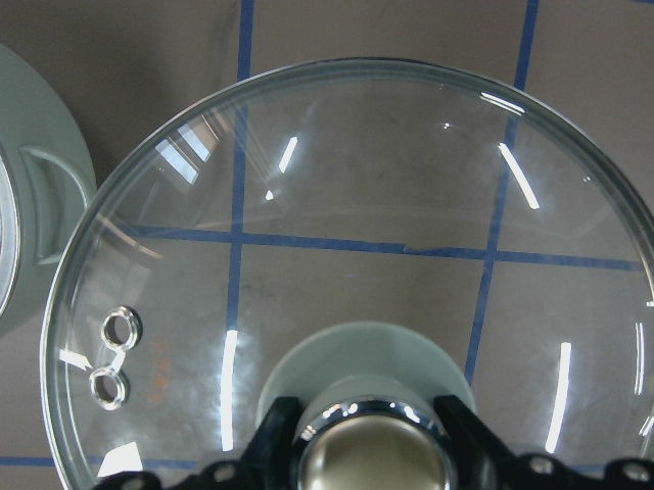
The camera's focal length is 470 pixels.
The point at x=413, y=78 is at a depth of 7.0 inches.
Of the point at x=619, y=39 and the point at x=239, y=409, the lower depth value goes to the point at x=239, y=409.
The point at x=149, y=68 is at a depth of 14.9 inches.
